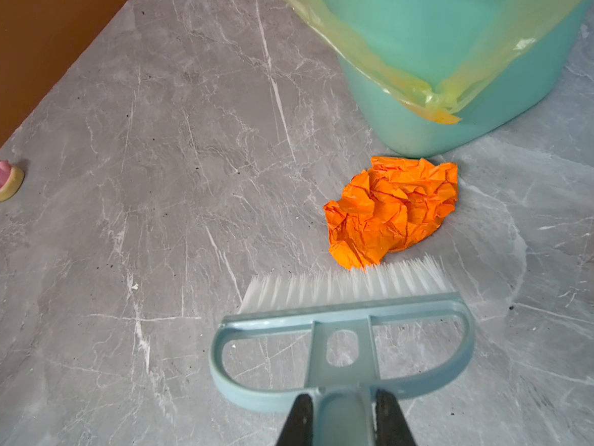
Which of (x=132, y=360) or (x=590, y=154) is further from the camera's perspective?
(x=132, y=360)

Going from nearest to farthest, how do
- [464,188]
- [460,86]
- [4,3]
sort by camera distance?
1. [460,86]
2. [464,188]
3. [4,3]

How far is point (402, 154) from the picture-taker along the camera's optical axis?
0.310m

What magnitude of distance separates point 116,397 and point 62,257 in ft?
0.616

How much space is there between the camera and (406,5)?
0.175 meters

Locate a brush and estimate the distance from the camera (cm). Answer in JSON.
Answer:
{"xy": [344, 308], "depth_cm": 13.2}

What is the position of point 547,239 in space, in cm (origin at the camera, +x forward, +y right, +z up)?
(24.4, 19.8, -1.2)

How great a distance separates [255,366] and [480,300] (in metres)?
0.191

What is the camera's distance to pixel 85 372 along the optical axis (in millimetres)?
363

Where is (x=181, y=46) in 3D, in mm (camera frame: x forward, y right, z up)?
(541, -169, 251)

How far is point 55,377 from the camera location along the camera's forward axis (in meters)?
0.375

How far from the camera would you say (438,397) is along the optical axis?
23.4 centimetres

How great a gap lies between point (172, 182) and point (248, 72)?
0.544 ft

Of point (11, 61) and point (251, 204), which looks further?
point (11, 61)

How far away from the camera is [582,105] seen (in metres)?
0.272

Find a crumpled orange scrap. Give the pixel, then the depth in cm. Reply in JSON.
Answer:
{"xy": [390, 209], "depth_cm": 28.6}

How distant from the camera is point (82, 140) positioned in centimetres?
52.9

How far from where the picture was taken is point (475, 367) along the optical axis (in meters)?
0.232

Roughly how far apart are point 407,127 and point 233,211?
0.199 meters
